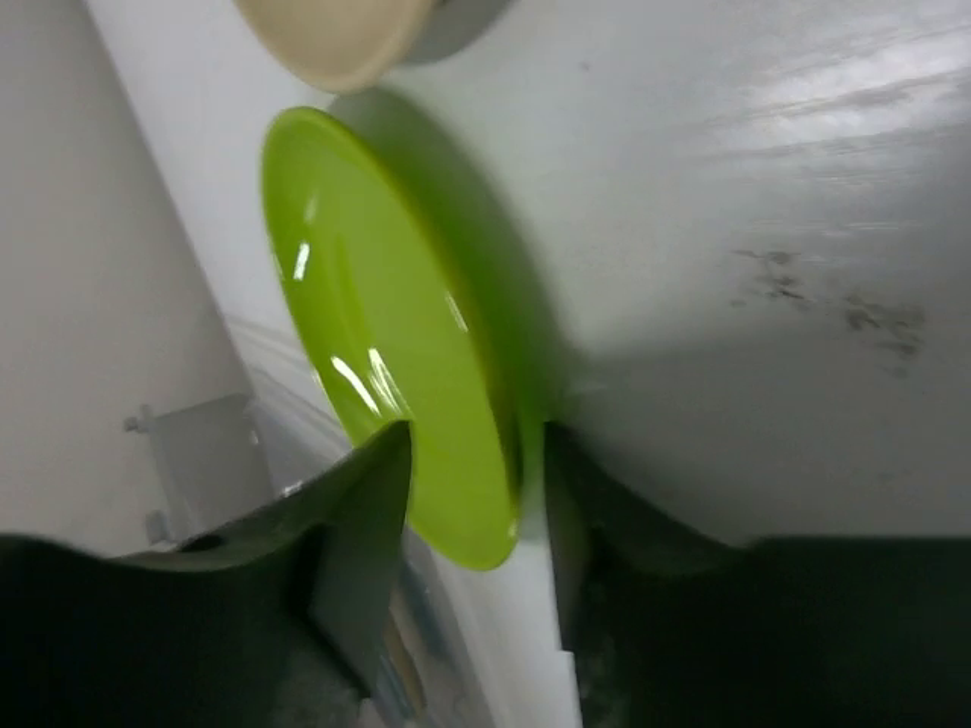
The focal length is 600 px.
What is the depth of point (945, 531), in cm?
8.0
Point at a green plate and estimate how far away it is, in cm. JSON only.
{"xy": [386, 317], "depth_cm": 19.6}
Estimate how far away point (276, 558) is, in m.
0.066
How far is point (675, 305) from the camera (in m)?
0.103
